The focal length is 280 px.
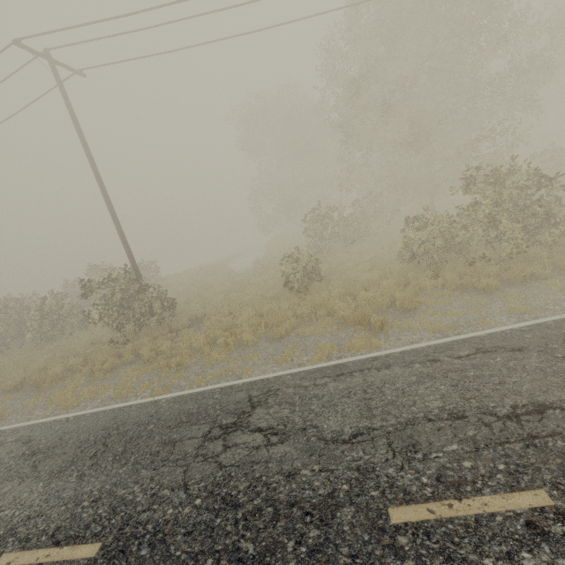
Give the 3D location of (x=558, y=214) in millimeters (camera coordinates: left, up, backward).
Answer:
(-8545, 2092, -8750)

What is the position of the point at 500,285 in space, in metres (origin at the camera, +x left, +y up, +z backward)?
(-6.53, -0.09, -8.45)

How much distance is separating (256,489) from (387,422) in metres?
2.33

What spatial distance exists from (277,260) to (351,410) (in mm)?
16571

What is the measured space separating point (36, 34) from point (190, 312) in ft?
39.5

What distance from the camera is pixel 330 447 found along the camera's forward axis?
4574 millimetres

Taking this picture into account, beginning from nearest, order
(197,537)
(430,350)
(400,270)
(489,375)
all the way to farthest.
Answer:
(197,537), (489,375), (430,350), (400,270)

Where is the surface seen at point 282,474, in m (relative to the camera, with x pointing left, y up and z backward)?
(-0.01, -2.95, -4.34)

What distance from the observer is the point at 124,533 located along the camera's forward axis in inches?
163

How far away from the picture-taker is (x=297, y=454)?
4625 mm

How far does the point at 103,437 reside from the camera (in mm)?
6562

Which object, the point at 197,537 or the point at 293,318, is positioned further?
the point at 293,318

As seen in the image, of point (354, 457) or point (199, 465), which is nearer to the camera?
point (354, 457)

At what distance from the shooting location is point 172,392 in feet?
26.1

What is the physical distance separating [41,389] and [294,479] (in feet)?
38.2

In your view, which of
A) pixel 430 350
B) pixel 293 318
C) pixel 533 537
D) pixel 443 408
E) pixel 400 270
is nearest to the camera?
pixel 533 537

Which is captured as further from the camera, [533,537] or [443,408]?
[443,408]

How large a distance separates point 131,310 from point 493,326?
13.6 meters

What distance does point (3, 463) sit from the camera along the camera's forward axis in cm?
668

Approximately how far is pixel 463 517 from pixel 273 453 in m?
2.72

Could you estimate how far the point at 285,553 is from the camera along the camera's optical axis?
3357mm

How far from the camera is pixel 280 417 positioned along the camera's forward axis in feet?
18.3
